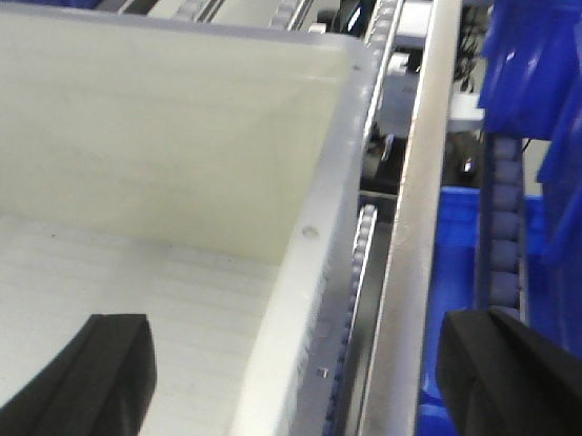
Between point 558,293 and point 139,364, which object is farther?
point 558,293

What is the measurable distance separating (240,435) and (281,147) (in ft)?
0.800

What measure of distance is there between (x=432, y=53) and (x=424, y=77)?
5.7 cm

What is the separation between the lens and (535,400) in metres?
0.087

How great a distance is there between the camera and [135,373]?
0.102 m

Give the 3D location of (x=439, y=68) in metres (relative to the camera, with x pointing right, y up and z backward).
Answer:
(0.188, 0.189, -0.653)

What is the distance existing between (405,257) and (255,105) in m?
0.193

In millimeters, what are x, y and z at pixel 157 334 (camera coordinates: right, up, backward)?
(-111, -96, -430)

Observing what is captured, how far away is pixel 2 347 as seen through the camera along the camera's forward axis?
0.428 meters

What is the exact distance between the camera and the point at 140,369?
106 millimetres

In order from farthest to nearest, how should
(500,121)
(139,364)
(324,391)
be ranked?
(500,121), (324,391), (139,364)

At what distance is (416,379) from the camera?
0.371 meters

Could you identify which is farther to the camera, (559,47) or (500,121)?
(500,121)

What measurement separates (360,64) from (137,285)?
11.19 inches

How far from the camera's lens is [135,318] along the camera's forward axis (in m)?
0.108

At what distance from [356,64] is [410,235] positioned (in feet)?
0.693

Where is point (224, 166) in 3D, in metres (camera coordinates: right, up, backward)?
(-0.053, 0.040, -0.408)

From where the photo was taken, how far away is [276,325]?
193 mm

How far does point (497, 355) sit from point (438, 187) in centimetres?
43.3

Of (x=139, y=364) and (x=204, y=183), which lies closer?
(x=139, y=364)

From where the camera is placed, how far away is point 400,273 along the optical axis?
439mm

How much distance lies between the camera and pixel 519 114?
1.898 feet

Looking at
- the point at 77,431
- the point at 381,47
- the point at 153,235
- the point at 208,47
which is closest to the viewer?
the point at 77,431
